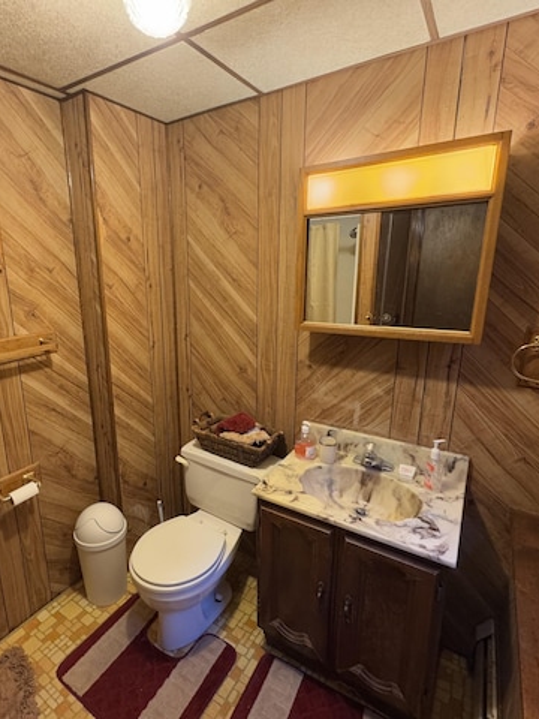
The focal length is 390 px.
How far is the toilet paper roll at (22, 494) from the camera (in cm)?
169.4
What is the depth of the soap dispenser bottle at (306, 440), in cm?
175.7
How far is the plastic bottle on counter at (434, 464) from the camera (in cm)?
150.4
